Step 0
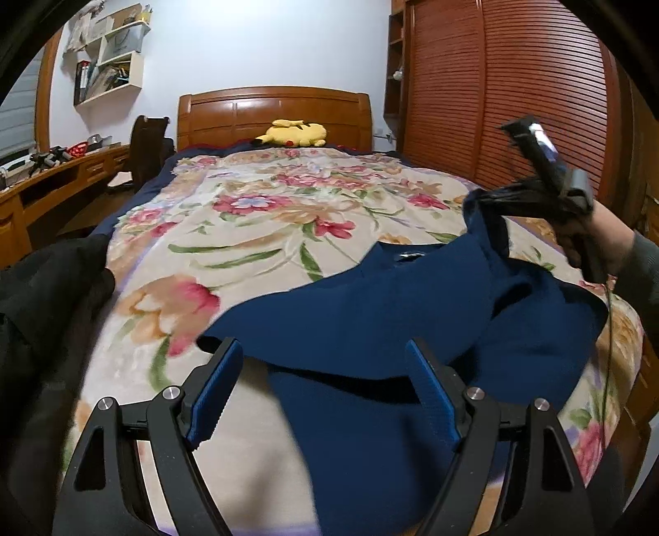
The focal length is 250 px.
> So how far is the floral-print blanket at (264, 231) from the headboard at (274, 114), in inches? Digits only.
53.5
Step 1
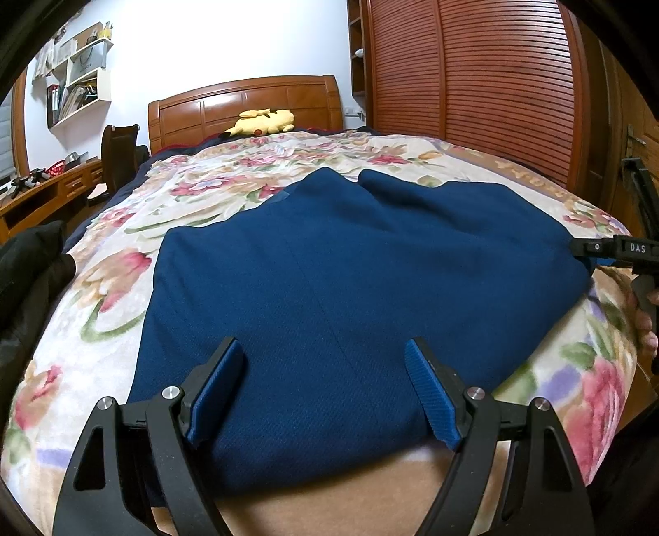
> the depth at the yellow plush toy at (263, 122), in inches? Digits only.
48.6
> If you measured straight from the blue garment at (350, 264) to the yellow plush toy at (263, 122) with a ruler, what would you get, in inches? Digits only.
55.9
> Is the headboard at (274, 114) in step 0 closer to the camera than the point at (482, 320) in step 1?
No.
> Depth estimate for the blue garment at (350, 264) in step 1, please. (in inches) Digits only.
7.1
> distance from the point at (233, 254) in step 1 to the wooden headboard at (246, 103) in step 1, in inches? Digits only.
63.9
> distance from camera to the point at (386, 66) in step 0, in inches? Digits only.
54.9
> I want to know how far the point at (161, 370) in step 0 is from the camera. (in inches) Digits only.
7.2
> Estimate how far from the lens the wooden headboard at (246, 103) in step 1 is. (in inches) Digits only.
51.5
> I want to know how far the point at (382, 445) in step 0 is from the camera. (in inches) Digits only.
4.8
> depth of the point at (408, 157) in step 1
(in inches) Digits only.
26.0
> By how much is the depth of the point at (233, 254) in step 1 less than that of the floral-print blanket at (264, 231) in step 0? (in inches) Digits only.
9.3
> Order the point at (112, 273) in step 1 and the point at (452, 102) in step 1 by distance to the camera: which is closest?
point at (112, 273) in step 1
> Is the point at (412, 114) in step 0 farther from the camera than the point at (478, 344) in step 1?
Yes.
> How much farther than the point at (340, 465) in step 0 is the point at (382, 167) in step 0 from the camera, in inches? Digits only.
38.3
